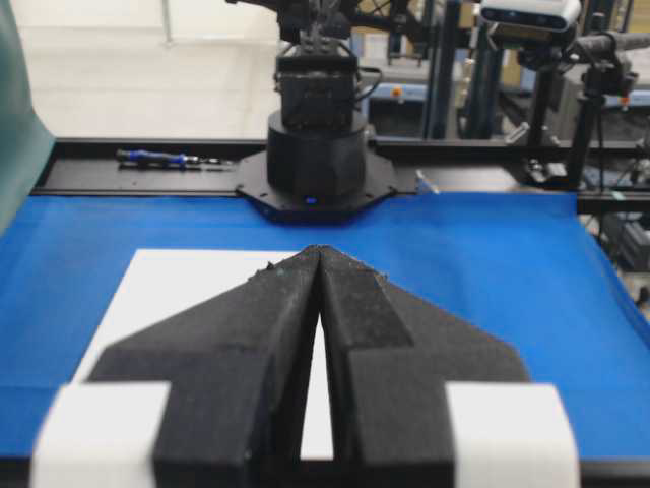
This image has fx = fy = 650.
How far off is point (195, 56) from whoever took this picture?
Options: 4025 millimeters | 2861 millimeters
4025 millimeters

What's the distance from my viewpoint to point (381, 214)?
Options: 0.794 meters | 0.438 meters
0.794 meters

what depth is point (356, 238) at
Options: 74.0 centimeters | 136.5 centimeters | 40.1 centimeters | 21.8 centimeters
74.0 centimeters

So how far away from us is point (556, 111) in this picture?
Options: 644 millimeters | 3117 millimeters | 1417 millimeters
3117 millimeters

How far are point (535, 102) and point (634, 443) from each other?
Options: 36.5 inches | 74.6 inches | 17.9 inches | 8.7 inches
36.5 inches

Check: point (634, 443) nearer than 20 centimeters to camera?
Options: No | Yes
Yes

